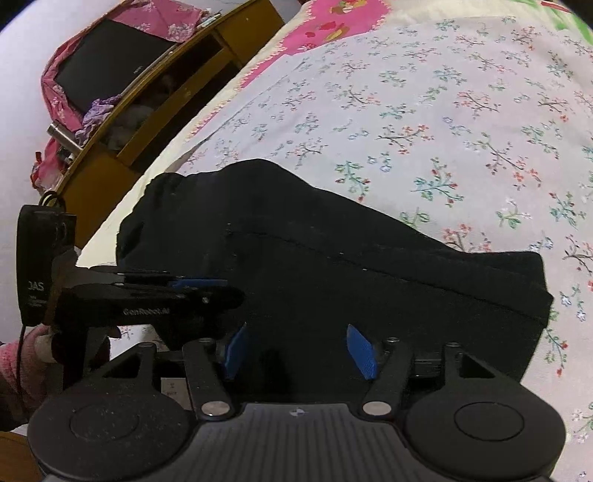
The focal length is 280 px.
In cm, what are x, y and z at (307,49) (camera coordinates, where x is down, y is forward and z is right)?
(-47.6, 48.8, 1.7)

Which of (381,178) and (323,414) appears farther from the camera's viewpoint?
(381,178)

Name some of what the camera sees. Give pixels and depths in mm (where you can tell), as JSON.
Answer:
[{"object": "pants", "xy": [333, 259]}, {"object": "white floral bedsheet", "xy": [444, 129], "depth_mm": 233}, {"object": "pink patterned cloth", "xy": [148, 22]}]

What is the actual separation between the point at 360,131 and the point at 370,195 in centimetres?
10.7

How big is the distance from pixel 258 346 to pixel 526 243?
0.210 meters

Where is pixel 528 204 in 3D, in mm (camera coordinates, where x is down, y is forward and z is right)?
(-45, 165, 189)

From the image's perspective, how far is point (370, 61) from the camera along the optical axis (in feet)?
1.127

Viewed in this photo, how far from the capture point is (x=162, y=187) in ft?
1.233

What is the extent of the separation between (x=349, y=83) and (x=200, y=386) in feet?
1.358

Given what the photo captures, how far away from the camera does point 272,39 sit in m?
0.618

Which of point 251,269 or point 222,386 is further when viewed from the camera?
point 251,269

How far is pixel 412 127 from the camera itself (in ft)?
0.829

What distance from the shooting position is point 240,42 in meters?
0.818

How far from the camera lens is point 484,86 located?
8.95 inches

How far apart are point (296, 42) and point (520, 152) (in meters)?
0.603

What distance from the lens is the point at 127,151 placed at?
0.723 m

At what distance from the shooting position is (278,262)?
20.5 centimetres

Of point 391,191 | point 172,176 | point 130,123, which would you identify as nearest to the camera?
point 391,191
